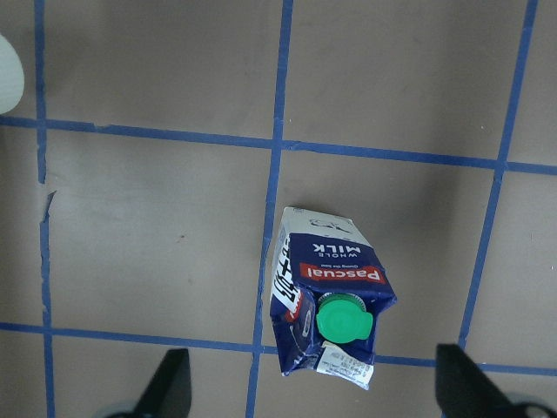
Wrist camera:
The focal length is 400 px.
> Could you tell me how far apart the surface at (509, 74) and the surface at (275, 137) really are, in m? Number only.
0.243
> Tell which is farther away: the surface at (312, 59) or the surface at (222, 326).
surface at (222, 326)
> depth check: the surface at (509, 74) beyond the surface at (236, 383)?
Nope.
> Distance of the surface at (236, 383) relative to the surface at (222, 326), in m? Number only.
0.077
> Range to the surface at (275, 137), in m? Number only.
0.419
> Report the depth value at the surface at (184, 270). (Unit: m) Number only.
0.452
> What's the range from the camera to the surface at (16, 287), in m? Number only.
0.456
